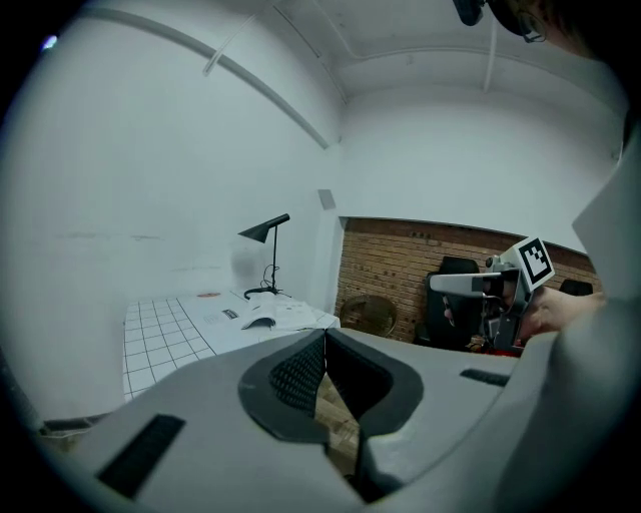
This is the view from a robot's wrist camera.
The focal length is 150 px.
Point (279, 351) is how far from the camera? Point (279, 351) sits 69 millimeters from the camera.
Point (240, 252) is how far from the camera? Point (240, 252) sits 889 millimeters from the camera.
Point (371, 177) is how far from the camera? Point (371, 177) sits 1348 millimeters from the camera.
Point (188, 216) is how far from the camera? Point (188, 216) sits 601 millimeters from the camera.
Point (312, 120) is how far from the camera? Point (312, 120) sits 1124 millimeters from the camera.
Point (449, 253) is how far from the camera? Point (449, 253) sits 1131 millimeters from the camera.
